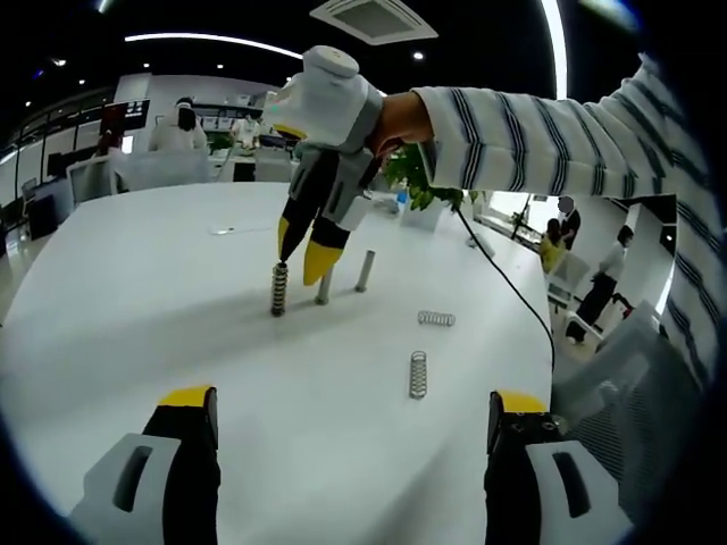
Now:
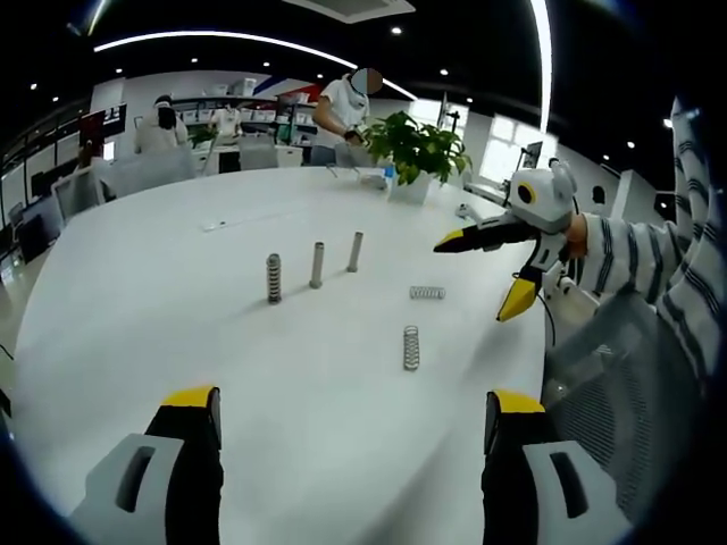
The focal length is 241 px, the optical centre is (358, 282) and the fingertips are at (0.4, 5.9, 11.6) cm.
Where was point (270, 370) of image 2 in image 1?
[267, 385]
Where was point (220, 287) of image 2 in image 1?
[222, 292]
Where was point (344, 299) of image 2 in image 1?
[351, 318]
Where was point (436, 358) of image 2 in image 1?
[443, 386]
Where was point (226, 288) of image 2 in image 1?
[228, 294]
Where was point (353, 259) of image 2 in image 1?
[363, 278]
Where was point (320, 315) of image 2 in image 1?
[326, 332]
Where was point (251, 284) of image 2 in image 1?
[255, 293]
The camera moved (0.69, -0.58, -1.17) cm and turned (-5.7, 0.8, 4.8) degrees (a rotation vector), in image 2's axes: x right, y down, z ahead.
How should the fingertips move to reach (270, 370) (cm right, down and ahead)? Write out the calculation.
Same point in image 1: (267, 385)
Lens distortion: too large to triangulate
Estimated depth ≈ 19.0 cm
Right of the camera ≈ -7.6 cm
Down from the camera ≈ 7.6 cm
From the fingertips = (right, down, depth) − fingertips = (-7.6, 7.6, 19.0) − (0.4, 5.9, 11.6) = (-8.0, 1.7, 7.4) cm
Would closing now pinch that exact spot? no
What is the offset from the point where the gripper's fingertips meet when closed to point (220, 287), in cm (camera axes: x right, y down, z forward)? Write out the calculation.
Same point in image 1: (222, 292)
Lens distortion: too large to triangulate
Estimated depth ≈ 26.5 cm
Right of the camera ≈ -17.1 cm
Down from the camera ≈ 0.6 cm
From the fingertips = (right, down, depth) − fingertips = (-17.1, 0.6, 26.5) − (0.4, 5.9, 11.6) = (-17.5, -5.3, 14.9) cm
Would closing now pinch that exact spot? no
